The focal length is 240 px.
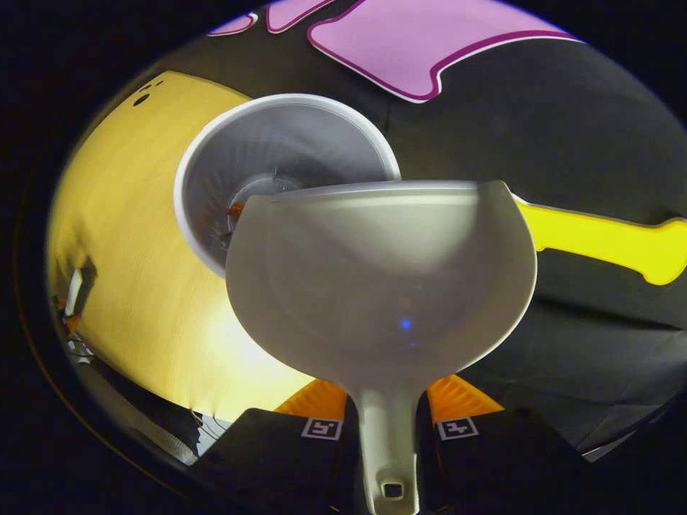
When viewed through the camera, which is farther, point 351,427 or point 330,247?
point 330,247

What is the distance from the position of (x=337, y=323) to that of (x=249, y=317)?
6.1cm

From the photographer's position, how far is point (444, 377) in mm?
98

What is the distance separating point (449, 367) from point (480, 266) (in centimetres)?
8.4

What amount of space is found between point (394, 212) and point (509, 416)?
6.08 inches

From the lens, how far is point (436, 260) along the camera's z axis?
0.153 m

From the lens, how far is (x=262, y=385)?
1.374 feet

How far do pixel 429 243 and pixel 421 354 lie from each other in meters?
0.087

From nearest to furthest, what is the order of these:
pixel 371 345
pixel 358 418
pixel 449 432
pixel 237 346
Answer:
pixel 449 432, pixel 358 418, pixel 371 345, pixel 237 346

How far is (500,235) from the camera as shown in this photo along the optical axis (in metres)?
0.133

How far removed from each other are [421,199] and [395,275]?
2.56 inches

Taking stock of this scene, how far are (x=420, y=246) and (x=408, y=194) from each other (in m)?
0.044

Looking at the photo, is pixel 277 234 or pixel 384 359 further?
pixel 277 234

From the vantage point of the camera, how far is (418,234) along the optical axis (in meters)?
0.155

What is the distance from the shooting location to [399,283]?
15.8cm

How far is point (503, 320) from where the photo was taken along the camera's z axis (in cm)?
10.5

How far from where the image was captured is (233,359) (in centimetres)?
39.8

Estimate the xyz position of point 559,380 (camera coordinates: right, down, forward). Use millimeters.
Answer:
(396, 274, 223)

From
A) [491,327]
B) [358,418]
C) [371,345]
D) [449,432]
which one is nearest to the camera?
[449,432]

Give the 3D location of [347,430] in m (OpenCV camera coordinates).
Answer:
(-0.003, 0.076, 0.065)

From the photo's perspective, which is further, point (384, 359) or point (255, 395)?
point (255, 395)

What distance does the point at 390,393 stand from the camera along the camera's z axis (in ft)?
0.311

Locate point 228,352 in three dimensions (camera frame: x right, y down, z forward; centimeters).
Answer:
(-24.9, 21.5, 39.5)
